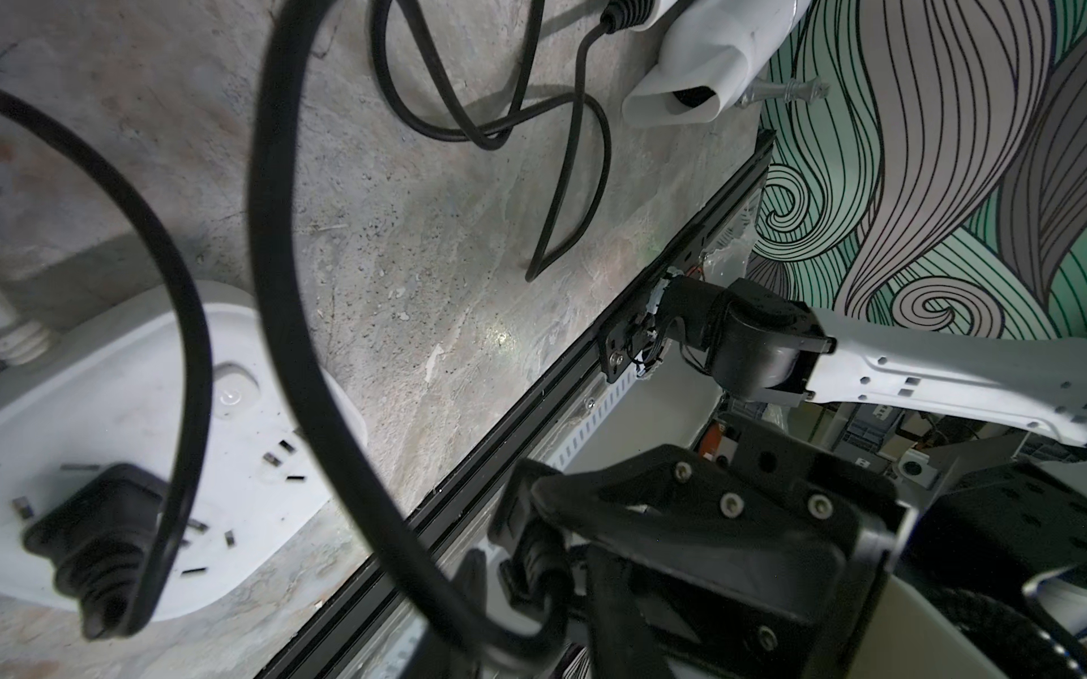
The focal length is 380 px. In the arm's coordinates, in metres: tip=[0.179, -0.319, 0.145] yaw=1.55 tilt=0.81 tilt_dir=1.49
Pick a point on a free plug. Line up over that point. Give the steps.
Free plug: pixel (526, 546)
Where the gripper would land: (324, 358)
Offset right in the image ≈ 0.002 m
Offset up in the image ≈ -0.001 m
Image right, in the arm's axes = (cos(yaw), sin(yaw)) = (cos(1.55), sin(1.55)) = (0.021, 1.000)
Image up, in the arm's axes = (-sin(yaw), cos(yaw)) = (-1.000, 0.021)
Move = offset right × image right + offset up × image up = 0.002 × (0.021, 1.000) + (-0.001) × (-1.000, 0.021) = (0.001, 0.002) m
Target = tip + move = (0.179, -0.319) + (0.001, 0.002) = (0.180, -0.317) m
Distance to move = √(0.001² + 0.002²) = 0.002 m
Lined up before moving (within 0.02 m)? 0.002 < 0.02, so yes
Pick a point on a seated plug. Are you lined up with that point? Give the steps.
Seated plug: pixel (88, 546)
Where the gripper would land: (324, 358)
Offset right in the image ≈ -0.077 m
Offset up in the image ≈ 0.001 m
Image right, in the arm's axes = (cos(yaw), sin(yaw)) = (cos(1.55), sin(1.55)) = (0.021, 1.000)
Image up, in the arm's axes = (-sin(yaw), cos(yaw)) = (-1.000, 0.021)
Move = offset right × image right + offset up × image up = -0.077 × (0.021, 1.000) + 0.001 × (-1.000, 0.021) = (-0.003, -0.077) m
Target = tip + move = (0.179, -0.319) + (-0.003, -0.077) = (0.176, -0.396) m
Distance to move = √((-0.003)² + (-0.077)²) = 0.077 m
Lined up (within 0.02 m)? 0.077 ≥ 0.02, so no
